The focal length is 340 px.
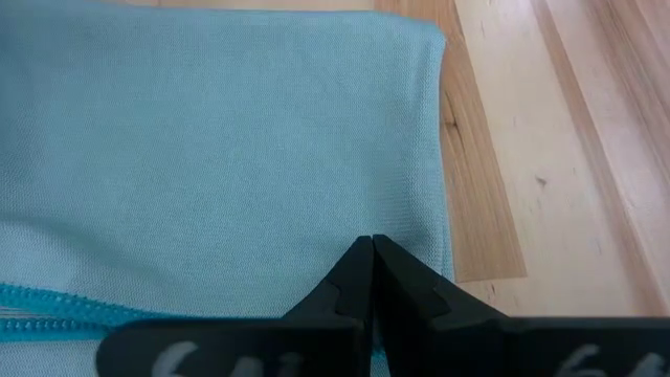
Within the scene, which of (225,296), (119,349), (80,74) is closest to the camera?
(119,349)

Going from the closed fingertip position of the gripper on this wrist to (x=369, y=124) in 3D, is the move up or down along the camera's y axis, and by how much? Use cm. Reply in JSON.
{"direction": "up", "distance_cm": 4.4}

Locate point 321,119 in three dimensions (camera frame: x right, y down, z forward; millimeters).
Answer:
(-6, -27, 128)

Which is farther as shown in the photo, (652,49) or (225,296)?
(652,49)

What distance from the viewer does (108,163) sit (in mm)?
120

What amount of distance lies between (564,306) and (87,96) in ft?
0.601

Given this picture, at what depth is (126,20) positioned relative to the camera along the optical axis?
0.136 m

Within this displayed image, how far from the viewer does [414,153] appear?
0.122 meters

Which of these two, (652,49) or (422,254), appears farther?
(652,49)

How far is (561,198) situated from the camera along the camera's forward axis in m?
0.118

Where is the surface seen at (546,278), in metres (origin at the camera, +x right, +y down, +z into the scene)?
(0.068, 0.028, 0.109)

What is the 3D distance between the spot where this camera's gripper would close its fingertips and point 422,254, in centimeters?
1.8

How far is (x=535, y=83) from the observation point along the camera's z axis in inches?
5.26

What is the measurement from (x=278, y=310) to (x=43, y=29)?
5.64 inches

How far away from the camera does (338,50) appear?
0.442 ft

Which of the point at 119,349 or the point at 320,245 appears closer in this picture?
the point at 119,349

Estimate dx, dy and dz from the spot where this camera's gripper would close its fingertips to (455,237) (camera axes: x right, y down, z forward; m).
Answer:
(0.029, -0.004, 0.003)

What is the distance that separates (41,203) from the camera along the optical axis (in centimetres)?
11.4

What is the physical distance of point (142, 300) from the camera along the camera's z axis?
4.17 inches

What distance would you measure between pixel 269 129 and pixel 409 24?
0.239 ft

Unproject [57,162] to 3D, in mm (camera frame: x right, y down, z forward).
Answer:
(-100, -10, 119)

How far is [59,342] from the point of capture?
102 millimetres

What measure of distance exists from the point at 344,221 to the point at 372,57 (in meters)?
0.067

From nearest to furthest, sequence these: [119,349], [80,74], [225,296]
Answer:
[119,349], [225,296], [80,74]

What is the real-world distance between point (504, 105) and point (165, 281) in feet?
0.447

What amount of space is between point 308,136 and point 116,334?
98mm

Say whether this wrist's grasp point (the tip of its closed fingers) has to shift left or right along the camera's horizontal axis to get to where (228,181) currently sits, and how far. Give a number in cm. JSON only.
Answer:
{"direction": "left", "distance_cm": 4.9}
